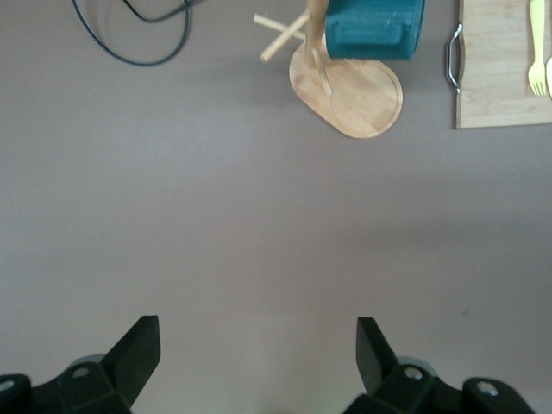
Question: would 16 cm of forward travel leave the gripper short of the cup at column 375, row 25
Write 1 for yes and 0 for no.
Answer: 1

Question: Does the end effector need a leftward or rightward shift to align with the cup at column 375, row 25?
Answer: Right.

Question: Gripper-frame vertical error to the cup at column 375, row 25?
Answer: Up by 24.7 cm.

